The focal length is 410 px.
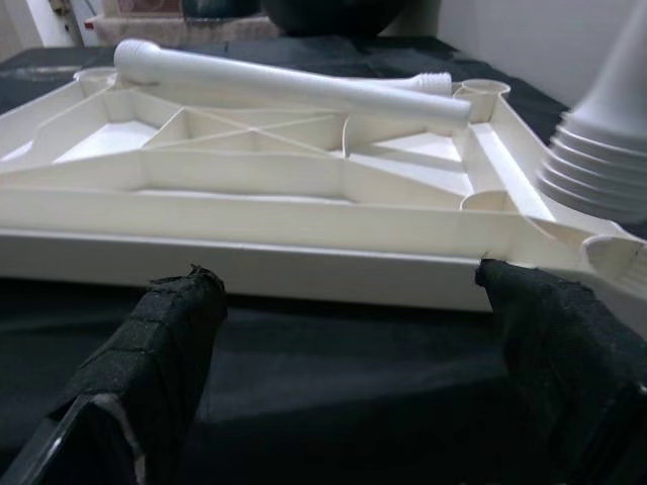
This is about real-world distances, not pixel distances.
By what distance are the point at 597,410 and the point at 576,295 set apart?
0.020 m

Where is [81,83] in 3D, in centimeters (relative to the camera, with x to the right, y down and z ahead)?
(-22.1, -14.8, 36.6)

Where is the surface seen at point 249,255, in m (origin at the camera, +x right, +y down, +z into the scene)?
(-0.033, 0.004, 0.175)

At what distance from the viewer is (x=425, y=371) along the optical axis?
17.7 centimetres

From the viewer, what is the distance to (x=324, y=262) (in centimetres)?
17.3

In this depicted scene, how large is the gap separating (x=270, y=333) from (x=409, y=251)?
0.242 ft

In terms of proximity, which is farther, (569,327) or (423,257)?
(423,257)

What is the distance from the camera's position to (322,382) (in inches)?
6.83

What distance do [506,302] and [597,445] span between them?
0.105ft

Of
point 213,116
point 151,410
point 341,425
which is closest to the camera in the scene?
point 151,410

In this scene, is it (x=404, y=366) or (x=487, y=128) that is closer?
(x=404, y=366)

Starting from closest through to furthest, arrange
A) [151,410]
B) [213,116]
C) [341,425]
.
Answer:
[151,410] → [341,425] → [213,116]

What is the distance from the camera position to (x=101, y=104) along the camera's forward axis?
35.2 cm

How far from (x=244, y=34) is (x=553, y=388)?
3.389 ft

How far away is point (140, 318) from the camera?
71 millimetres

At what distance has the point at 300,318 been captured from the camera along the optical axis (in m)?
0.195

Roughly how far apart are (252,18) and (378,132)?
76.5cm

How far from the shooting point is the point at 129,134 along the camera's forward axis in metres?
0.341

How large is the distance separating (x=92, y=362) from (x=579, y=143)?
185mm

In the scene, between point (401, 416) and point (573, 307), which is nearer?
point (573, 307)

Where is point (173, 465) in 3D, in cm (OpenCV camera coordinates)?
(-2.7, 3.8, 7.1)

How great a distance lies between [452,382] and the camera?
6.83 inches

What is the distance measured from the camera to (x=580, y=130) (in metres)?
0.166
